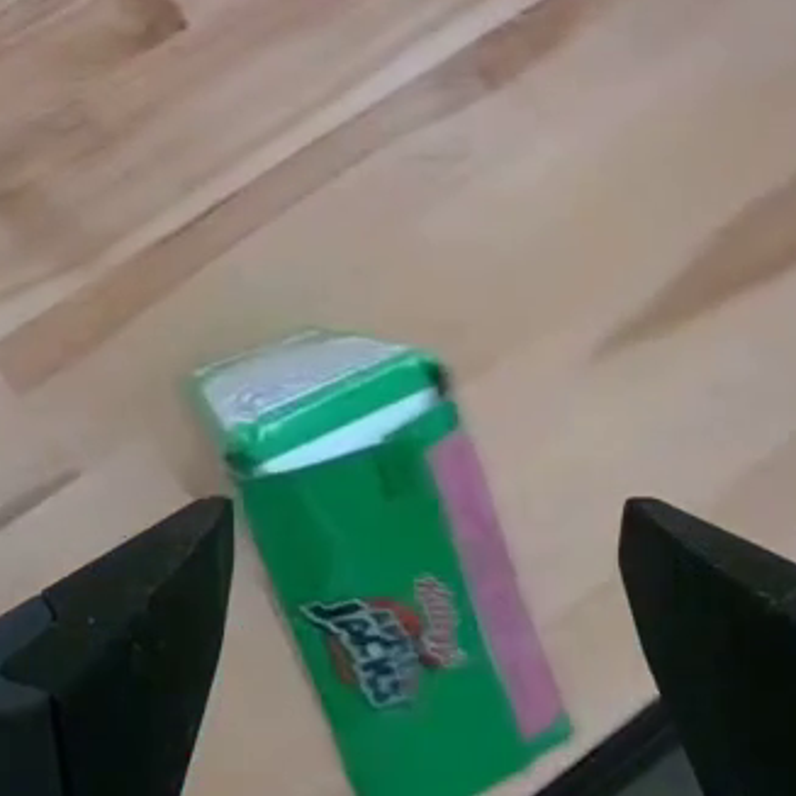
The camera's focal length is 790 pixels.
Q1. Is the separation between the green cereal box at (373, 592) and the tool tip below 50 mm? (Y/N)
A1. Y

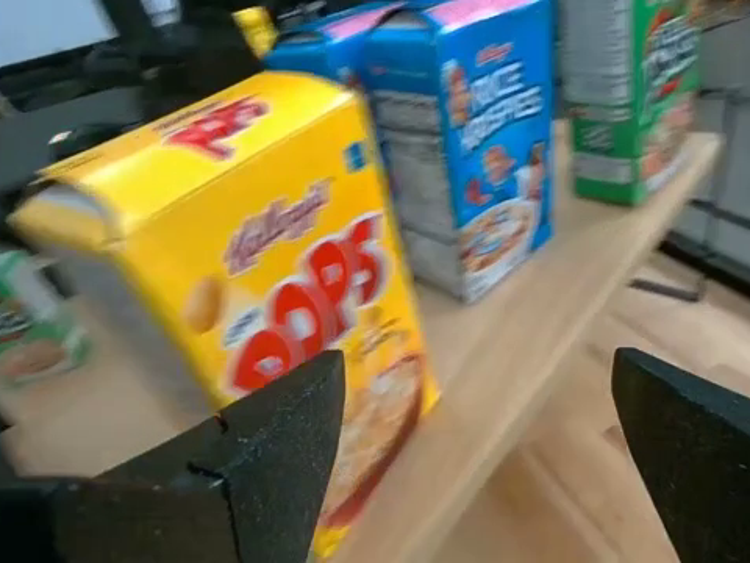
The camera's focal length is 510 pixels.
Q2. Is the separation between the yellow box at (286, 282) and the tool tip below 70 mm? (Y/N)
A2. Y

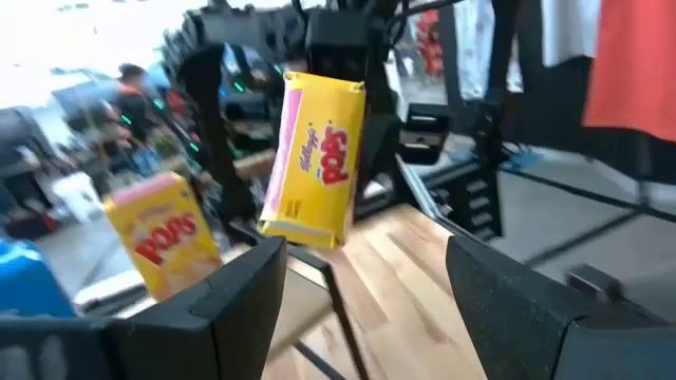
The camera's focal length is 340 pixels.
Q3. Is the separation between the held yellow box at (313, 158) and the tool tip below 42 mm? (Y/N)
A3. N

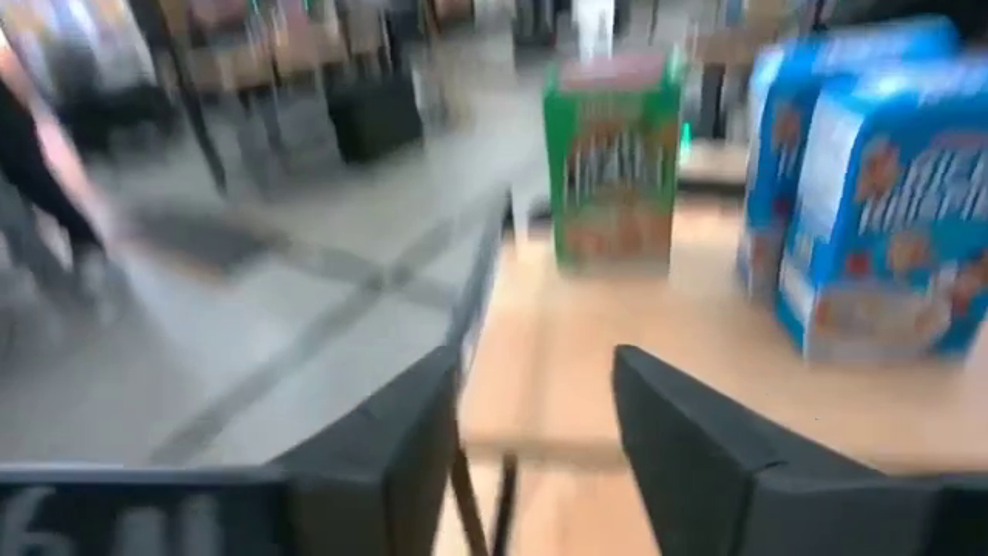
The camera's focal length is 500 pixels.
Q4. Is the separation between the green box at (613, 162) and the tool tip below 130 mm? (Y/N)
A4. N

